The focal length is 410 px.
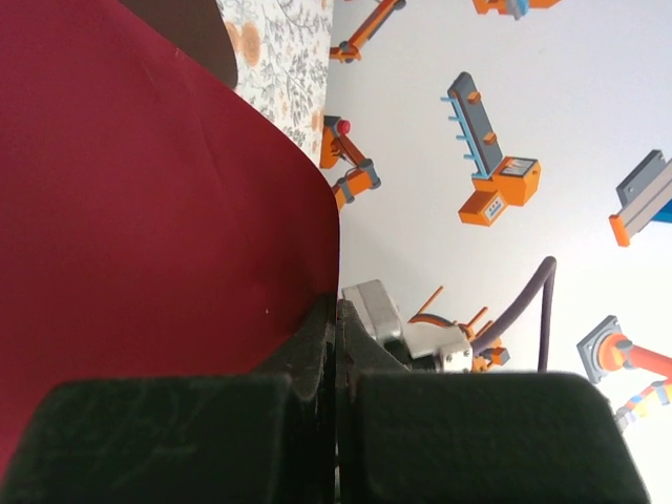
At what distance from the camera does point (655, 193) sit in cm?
61.9

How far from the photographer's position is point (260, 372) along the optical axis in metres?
0.082

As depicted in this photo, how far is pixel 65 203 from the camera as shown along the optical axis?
5.87 inches

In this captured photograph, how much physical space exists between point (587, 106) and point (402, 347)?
61.5 centimetres

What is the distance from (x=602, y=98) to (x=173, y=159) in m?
0.680

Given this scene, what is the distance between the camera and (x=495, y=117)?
66.0cm

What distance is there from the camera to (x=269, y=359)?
0.088 meters

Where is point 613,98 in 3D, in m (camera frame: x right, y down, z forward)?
(0.424, -0.232, 0.611)

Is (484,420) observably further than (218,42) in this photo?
No

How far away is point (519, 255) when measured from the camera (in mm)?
689

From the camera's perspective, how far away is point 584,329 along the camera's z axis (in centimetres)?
68.1

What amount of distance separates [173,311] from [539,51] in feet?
2.260

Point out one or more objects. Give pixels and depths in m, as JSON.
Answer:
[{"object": "sheet", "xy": [158, 210], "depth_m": 0.162}]

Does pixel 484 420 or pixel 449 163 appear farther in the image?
pixel 449 163

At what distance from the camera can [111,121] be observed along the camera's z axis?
161 millimetres

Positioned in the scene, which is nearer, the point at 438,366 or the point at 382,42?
the point at 438,366

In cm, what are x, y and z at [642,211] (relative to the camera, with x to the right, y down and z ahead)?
(47.9, -6.4, 62.8)

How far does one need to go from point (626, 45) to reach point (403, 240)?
0.437 meters
